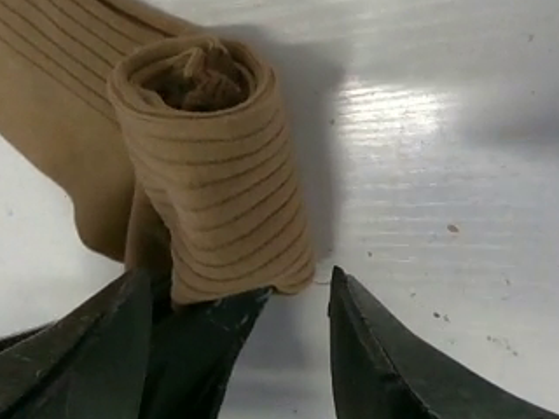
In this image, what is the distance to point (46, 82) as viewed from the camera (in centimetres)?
22.2

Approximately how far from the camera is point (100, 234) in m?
0.24

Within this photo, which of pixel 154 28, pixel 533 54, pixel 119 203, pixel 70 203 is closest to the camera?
pixel 533 54

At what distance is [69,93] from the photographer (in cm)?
22.1

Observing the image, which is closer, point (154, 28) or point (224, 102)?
point (224, 102)

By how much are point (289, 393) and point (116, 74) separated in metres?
0.14

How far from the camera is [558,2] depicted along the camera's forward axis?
5.92 inches

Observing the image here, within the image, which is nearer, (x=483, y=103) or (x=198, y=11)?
(x=483, y=103)

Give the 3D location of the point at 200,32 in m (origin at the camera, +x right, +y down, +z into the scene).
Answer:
(-0.023, -0.050, 0.194)

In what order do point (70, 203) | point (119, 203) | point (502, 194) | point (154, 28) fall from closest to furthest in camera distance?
point (502, 194)
point (154, 28)
point (119, 203)
point (70, 203)

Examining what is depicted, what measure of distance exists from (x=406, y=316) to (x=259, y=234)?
2.32 inches

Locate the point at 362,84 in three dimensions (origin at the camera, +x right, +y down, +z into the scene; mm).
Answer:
(22, -33, 181)

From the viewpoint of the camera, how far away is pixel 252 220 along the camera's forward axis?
181 mm

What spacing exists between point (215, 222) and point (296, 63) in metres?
0.05

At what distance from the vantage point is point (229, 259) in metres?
0.18

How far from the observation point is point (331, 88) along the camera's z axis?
0.18m

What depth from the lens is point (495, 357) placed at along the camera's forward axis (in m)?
0.20

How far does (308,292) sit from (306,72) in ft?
0.25

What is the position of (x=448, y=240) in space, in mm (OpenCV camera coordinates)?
(47, 8, 193)

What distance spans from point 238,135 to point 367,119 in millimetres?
39

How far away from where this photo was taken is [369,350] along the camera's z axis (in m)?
0.10

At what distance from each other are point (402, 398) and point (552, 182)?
0.11 meters

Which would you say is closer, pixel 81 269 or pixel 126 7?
pixel 126 7
